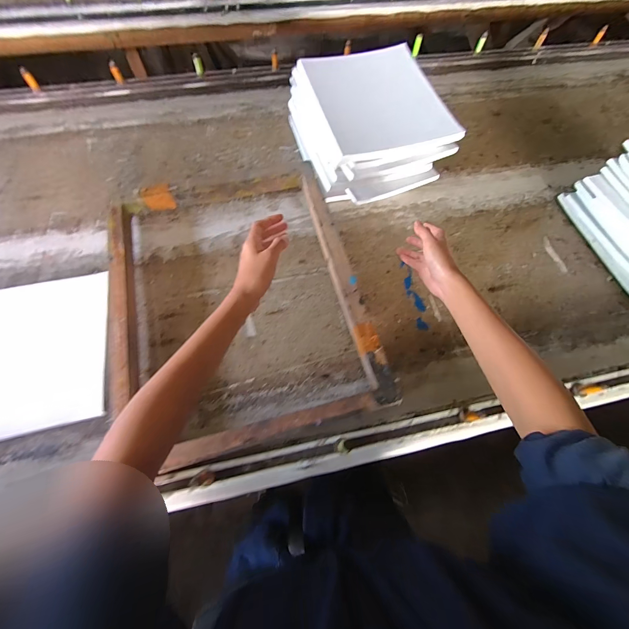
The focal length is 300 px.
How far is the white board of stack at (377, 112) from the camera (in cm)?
52.3
